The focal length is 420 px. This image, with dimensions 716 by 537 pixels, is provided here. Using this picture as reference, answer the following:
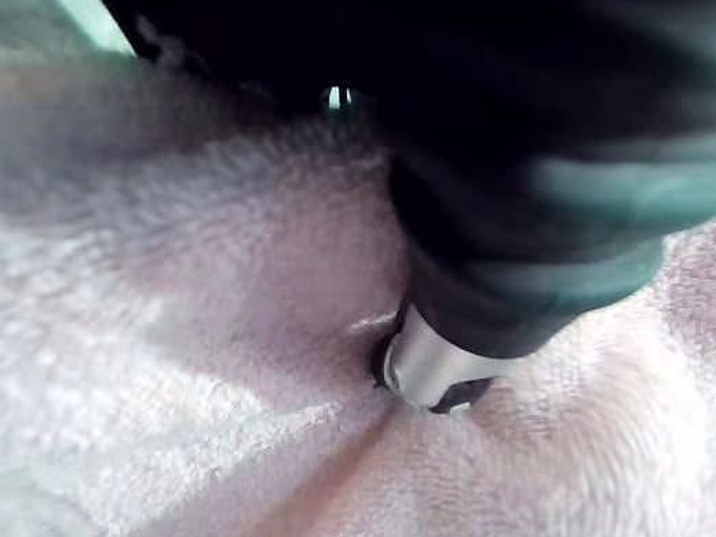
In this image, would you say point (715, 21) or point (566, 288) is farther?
point (566, 288)

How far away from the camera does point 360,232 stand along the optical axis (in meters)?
0.090

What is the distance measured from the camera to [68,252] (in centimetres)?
9.2

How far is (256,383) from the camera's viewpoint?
94mm

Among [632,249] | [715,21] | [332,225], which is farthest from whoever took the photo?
[332,225]

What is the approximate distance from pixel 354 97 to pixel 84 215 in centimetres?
6.5

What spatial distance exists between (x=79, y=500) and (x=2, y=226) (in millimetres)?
68

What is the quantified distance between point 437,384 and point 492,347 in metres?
0.013

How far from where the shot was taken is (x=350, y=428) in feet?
0.326

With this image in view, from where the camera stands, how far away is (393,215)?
0.089 m

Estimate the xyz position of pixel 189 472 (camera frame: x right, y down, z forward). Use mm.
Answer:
(-41, 50, 101)

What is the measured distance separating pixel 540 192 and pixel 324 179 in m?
0.049

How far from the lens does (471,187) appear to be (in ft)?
0.195

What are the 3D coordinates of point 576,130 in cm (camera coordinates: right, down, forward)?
(2.6, -1.7, 5.0)

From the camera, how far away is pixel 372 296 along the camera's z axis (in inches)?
3.55

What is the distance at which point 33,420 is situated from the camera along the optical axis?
0.096m

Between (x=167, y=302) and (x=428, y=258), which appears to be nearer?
(x=428, y=258)

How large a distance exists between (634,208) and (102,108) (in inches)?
4.10

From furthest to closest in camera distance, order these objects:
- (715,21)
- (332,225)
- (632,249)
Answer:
1. (332,225)
2. (632,249)
3. (715,21)

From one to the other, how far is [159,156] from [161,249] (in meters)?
0.021

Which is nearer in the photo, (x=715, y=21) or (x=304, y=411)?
(x=715, y=21)

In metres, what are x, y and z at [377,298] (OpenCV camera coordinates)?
(0.004, 0.007, 0.090)

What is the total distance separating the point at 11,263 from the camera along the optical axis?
0.090 meters
